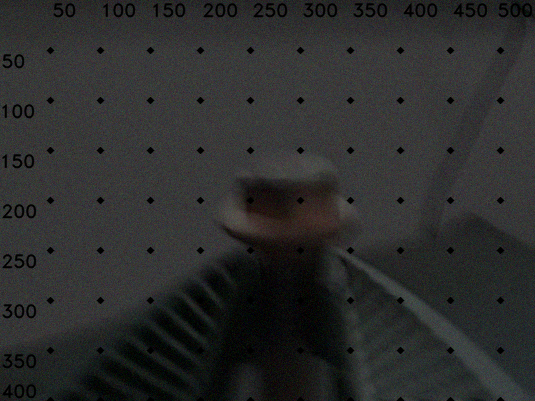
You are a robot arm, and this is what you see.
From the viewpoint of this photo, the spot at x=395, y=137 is sixty-five centimetres away.
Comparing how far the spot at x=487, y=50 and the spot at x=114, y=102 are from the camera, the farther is the spot at x=487, y=50.
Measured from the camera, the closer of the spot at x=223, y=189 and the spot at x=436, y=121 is the spot at x=223, y=189.
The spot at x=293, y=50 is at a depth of fifty-four centimetres.
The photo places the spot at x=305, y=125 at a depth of fifty-eight centimetres.
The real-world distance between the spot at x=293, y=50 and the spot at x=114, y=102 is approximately fifteen centimetres.
